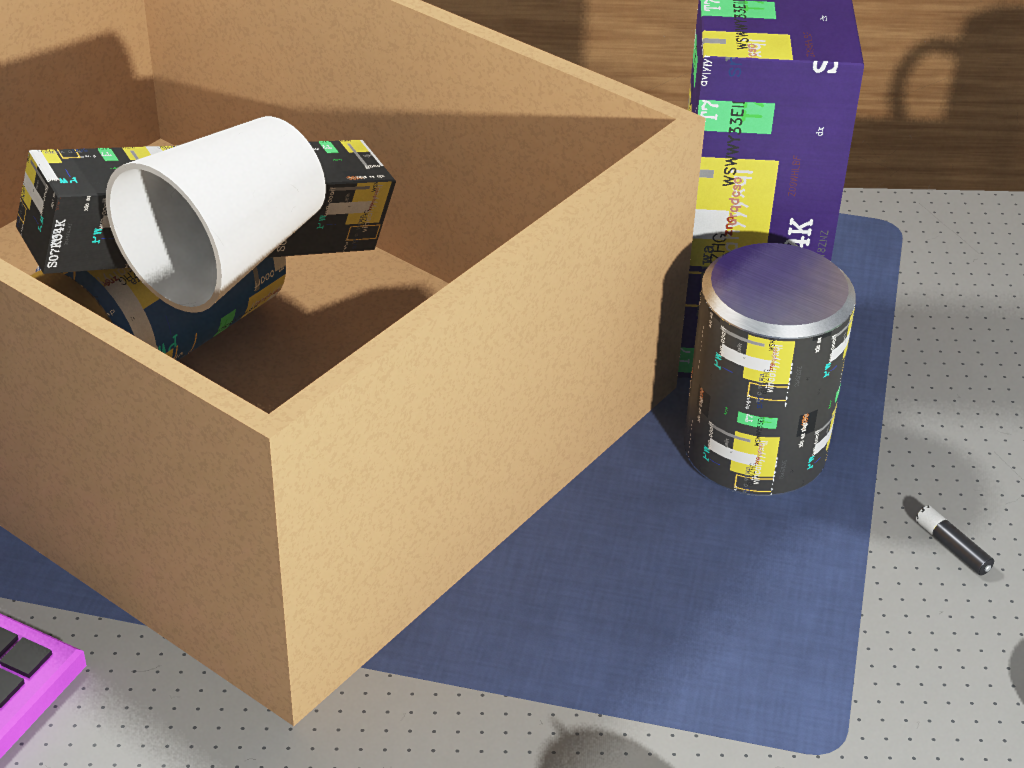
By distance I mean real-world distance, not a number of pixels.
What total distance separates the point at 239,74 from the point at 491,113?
19.5cm

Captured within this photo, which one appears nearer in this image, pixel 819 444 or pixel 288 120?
pixel 819 444

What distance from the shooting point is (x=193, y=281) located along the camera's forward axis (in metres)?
0.86

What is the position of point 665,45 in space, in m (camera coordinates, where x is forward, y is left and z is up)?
(1.388, -0.118, 0.261)

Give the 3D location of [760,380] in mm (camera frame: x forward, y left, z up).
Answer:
(860, -119, 2)

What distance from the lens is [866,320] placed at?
1026mm

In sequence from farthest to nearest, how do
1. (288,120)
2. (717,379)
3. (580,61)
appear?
(580,61)
(288,120)
(717,379)

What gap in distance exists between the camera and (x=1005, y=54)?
139.3 cm

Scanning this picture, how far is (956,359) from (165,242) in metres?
0.44

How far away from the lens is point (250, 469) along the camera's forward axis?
705mm

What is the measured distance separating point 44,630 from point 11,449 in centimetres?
8.5

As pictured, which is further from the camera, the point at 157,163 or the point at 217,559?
the point at 157,163

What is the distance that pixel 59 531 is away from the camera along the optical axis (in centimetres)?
84.4

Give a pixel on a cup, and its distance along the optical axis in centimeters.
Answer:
(231, 199), 81.8 centimeters

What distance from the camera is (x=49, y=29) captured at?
40.74 inches

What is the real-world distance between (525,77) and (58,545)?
12.86 inches

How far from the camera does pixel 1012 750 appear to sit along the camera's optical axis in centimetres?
79.3

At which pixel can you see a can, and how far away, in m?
(767, 367), 0.854 m

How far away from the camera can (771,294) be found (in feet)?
2.82
